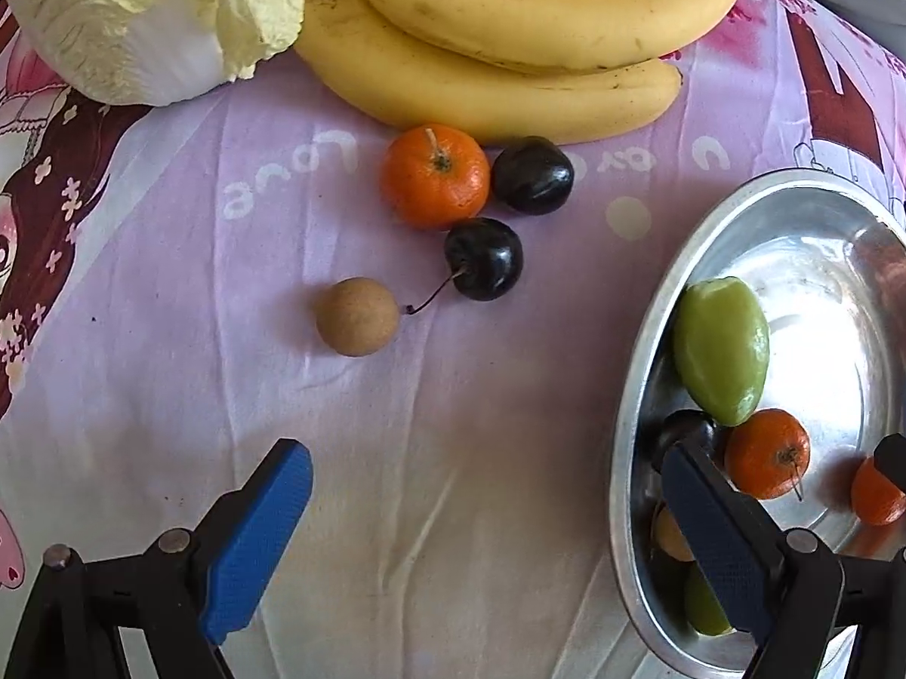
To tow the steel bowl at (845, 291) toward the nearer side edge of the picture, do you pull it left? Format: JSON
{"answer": "no"}
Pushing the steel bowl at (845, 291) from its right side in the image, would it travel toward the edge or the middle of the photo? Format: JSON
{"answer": "the middle"}
